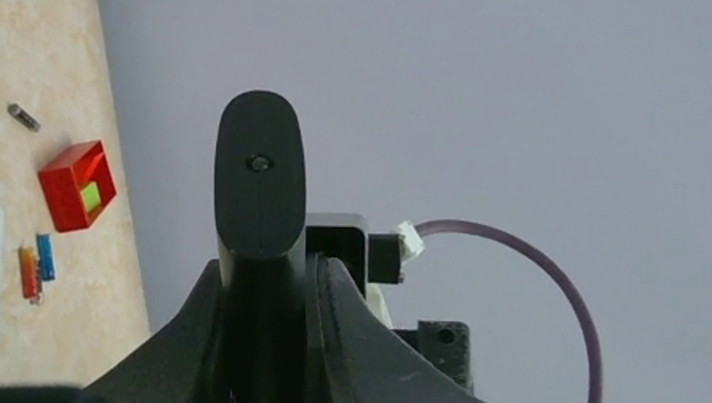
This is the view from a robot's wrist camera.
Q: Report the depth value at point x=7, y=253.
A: 54.8 cm.
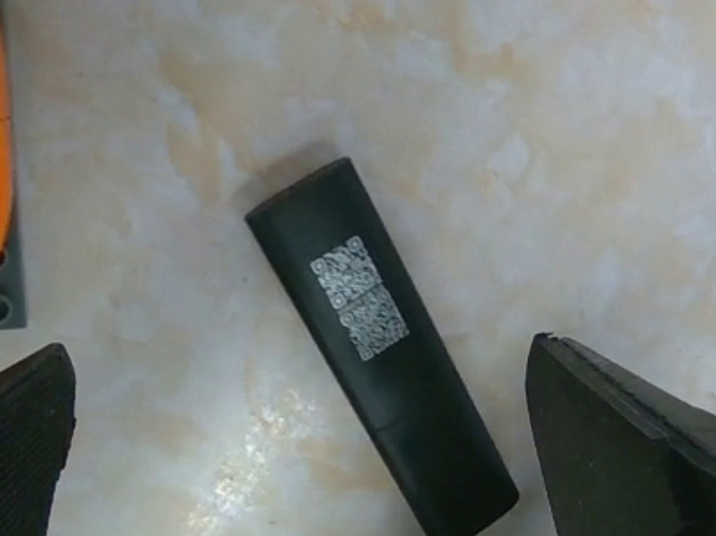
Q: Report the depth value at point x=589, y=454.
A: 12.6 cm.
